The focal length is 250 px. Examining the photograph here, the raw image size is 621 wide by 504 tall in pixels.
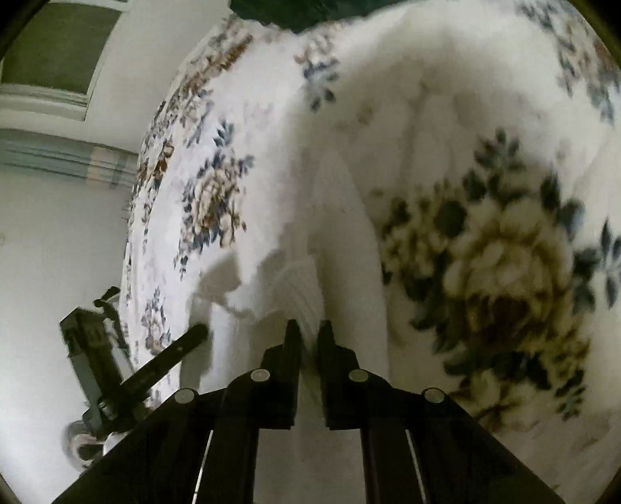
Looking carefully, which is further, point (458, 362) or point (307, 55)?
point (307, 55)

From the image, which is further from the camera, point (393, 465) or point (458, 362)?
point (458, 362)

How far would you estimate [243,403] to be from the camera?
6.4cm

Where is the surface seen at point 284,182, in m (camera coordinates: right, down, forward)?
(-0.028, -0.076, 0.264)

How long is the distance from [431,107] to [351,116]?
0.263 ft

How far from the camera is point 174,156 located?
52.4 cm

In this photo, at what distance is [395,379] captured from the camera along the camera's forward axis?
6.51 inches

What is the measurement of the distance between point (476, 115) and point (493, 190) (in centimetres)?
6.4

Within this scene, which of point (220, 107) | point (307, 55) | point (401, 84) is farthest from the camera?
point (220, 107)

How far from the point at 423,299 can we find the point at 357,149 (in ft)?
0.46

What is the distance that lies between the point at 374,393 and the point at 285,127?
0.946ft

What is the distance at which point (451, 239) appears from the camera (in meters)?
0.15

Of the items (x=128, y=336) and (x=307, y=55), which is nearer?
(x=307, y=55)

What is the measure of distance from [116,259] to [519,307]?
2193mm

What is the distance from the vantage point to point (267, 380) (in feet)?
0.25

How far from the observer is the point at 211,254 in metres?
0.34

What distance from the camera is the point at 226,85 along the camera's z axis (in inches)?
15.80

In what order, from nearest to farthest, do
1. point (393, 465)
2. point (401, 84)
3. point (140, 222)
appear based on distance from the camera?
point (393, 465) → point (401, 84) → point (140, 222)

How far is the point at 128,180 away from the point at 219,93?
166.6cm

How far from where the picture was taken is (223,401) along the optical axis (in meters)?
0.07

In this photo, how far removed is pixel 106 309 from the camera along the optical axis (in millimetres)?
1242

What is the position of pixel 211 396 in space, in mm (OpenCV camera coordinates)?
(-34, 49, 70)

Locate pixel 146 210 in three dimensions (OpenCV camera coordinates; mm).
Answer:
(-499, -133, 634)
